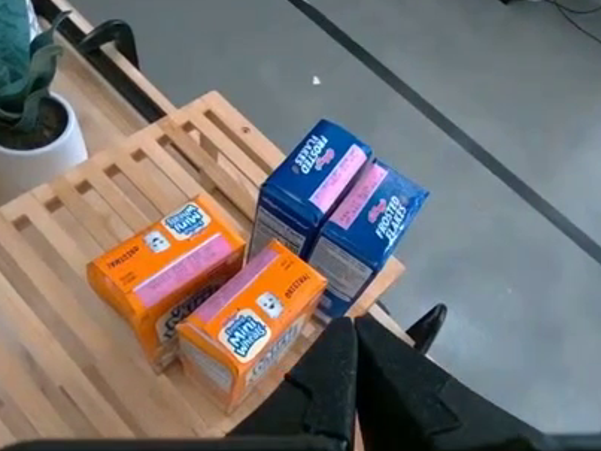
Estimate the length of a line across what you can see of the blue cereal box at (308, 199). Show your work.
Physical size: about 4.2 cm
Opposite edges: (270, 176), (329, 213)
Size in pixels = sqrt((329 - 270)^2 + (213 - 176)^2) = 70 px
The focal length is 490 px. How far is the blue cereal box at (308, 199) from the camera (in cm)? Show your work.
Distance = focal length * physical size / size in pixels = 490 * 4.2 / 70 = 29.4 cm
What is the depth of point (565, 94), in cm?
221.9
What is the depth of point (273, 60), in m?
1.942
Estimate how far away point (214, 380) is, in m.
0.275
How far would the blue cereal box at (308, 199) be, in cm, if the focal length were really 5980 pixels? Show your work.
Distance = focal length * physical size / size in pixels = 5980 * 4.2 / 70 = 358.8 cm
